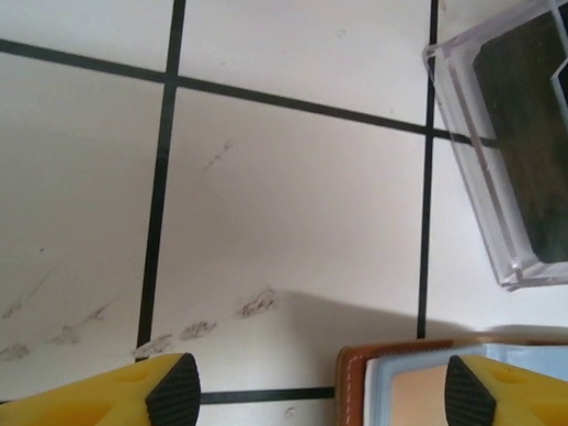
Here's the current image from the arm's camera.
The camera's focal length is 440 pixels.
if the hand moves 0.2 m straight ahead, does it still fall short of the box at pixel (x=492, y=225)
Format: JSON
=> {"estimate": false}
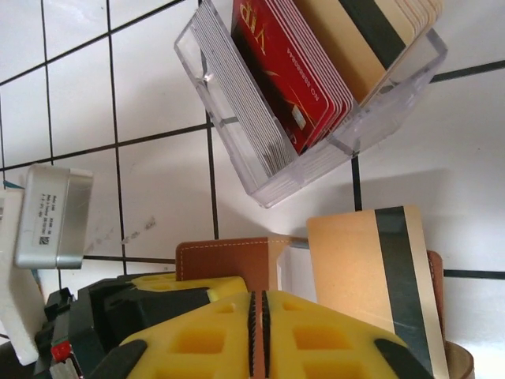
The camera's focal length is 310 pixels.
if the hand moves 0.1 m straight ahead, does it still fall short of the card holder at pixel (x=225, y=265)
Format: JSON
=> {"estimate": false}
